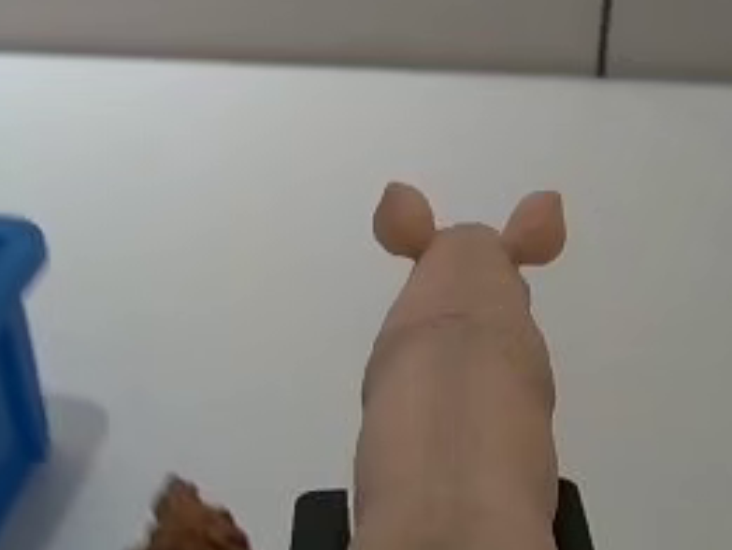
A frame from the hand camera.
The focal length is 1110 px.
Depth estimate for pixel <234, 43>, please. Give it in cm. Answer in JSON.
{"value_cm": 58}
Say which is more distant from the camera: pixel <478, 209> or the pale pink doll. Answer in JSON.
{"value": "pixel <478, 209>"}
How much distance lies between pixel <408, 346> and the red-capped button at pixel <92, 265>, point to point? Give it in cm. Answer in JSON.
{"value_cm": null}
